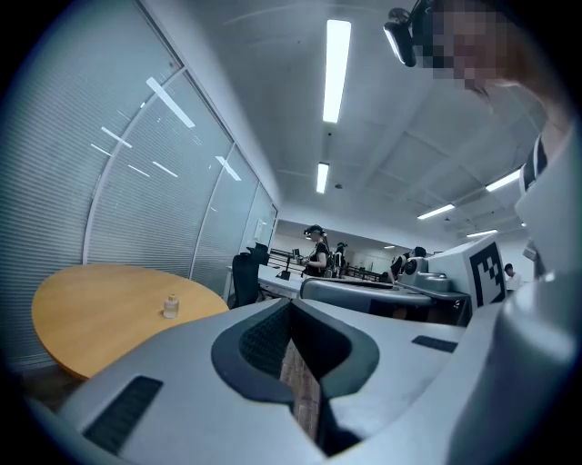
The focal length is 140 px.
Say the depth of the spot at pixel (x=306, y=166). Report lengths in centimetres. 356 cm
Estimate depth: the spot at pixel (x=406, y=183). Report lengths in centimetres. 316 cm
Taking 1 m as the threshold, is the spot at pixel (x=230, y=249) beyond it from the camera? yes
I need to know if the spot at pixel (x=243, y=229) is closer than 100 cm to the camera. no
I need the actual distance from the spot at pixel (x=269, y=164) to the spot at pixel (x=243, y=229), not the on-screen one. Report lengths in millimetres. 1563 mm
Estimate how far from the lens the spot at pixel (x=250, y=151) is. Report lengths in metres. 2.00 m
